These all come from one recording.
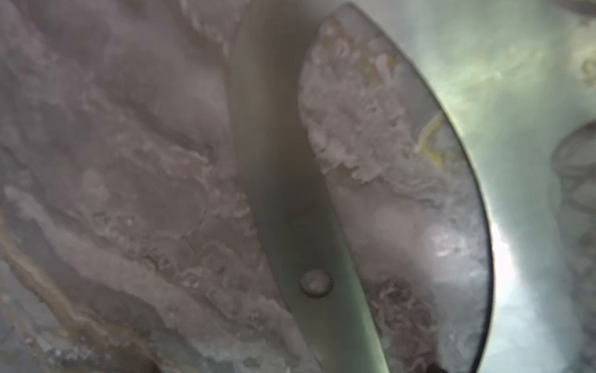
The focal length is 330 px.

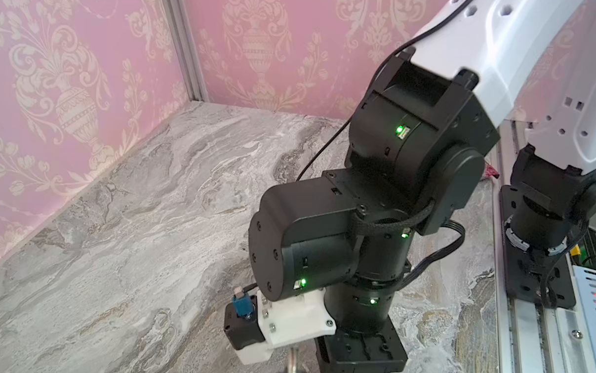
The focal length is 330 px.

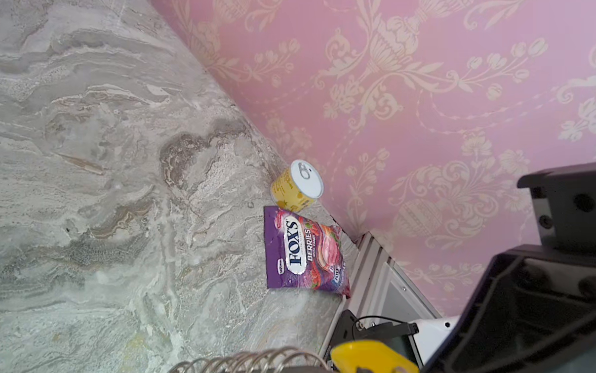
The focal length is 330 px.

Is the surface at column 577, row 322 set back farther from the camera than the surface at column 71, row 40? No
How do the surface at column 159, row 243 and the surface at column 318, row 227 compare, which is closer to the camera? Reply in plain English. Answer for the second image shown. Pretty sure it's the surface at column 318, row 227.
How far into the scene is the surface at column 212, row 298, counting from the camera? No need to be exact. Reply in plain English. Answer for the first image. It's about 85 mm away.
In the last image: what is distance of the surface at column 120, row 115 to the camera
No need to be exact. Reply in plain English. It's about 479 mm away.
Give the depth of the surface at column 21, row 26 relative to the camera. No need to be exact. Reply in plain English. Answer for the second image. Depth: 526 mm.
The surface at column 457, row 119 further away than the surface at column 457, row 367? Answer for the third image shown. Yes
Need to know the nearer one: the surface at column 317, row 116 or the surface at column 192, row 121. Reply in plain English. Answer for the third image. The surface at column 192, row 121 is closest.
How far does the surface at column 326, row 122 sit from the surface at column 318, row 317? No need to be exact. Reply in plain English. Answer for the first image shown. The distance is about 48 mm.
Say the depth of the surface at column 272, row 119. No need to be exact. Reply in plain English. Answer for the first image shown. The camera is 70 mm from the surface at column 272, row 119.
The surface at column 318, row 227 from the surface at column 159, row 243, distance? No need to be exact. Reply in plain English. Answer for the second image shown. Around 401 mm.
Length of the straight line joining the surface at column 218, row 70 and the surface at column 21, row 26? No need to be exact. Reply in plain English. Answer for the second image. 426 mm or so.
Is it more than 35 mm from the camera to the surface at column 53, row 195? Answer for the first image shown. Yes
